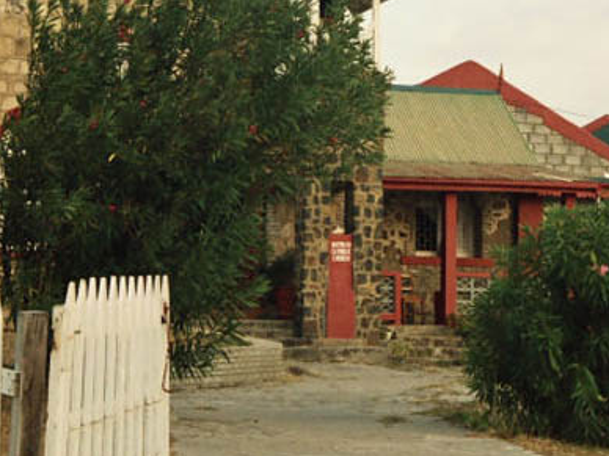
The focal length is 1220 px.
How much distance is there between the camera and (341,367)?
65.0 ft

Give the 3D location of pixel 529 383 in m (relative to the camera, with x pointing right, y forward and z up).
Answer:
(2.13, 11.61, -1.47)

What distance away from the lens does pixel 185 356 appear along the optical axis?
9.90m

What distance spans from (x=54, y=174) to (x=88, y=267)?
0.88 m

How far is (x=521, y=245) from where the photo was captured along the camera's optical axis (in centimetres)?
1197

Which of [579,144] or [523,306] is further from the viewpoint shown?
[579,144]

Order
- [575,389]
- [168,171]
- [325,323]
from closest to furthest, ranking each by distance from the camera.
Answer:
[168,171], [575,389], [325,323]

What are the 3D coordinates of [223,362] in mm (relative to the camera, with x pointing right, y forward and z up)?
(-1052, 15938, -1753)

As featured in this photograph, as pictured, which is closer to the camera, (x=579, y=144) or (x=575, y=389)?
(x=575, y=389)

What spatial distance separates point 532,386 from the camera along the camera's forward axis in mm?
11536

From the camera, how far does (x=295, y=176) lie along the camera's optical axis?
10256 millimetres

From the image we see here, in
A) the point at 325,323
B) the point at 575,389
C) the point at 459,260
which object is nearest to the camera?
the point at 575,389

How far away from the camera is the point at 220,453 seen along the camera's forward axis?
9858 mm

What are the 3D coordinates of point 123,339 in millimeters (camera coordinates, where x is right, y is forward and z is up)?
(-1050, 7085, -644)

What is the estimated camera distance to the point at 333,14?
10.7m

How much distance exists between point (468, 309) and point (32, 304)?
5.03 meters

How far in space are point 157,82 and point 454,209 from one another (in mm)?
15782

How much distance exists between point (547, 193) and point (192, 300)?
17163 millimetres

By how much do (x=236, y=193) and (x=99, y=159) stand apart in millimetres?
1087

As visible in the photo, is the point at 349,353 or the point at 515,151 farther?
the point at 515,151

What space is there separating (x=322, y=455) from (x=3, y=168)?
11.3 feet

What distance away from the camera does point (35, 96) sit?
356 inches

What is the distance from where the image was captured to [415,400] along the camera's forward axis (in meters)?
15.1
